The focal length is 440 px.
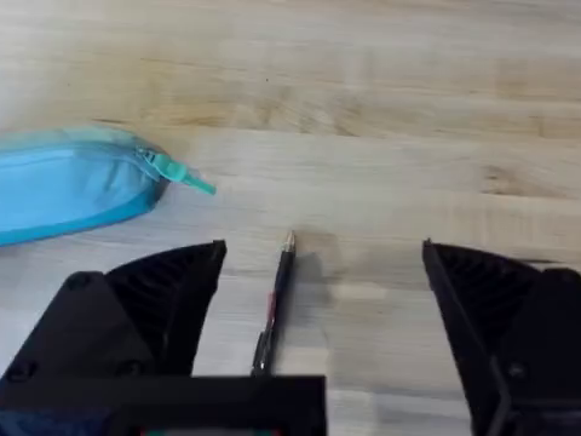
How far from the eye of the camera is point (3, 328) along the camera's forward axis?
0.415 metres

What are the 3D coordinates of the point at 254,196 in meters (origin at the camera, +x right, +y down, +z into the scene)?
(-0.032, -0.020, 0.409)

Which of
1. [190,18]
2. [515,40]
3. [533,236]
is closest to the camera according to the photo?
[533,236]

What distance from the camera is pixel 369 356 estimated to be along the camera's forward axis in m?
0.378

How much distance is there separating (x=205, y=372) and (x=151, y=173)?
0.178m

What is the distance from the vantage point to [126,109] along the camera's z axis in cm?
43.5

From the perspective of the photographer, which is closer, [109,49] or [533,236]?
[533,236]

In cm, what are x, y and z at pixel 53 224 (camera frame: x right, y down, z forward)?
(-20.2, 0.6, 39.3)

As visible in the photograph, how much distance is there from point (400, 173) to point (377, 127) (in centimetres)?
4.9

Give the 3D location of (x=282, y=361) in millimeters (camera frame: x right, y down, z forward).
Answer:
(-6, 124, 385)

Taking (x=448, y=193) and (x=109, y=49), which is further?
(x=109, y=49)

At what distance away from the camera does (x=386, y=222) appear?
393mm

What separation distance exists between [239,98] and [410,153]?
0.170 metres

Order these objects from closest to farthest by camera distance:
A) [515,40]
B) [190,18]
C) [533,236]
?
[533,236] < [515,40] < [190,18]

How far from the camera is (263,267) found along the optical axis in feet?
1.309

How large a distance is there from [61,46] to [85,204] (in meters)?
0.186

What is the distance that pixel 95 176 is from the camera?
35.1cm

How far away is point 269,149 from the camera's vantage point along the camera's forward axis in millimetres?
415

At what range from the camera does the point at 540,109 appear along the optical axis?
15.47 inches

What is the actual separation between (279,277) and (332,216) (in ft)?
0.239

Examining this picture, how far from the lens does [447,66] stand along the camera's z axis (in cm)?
40.8

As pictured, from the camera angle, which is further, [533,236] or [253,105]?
[253,105]

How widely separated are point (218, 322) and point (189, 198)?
0.116 m
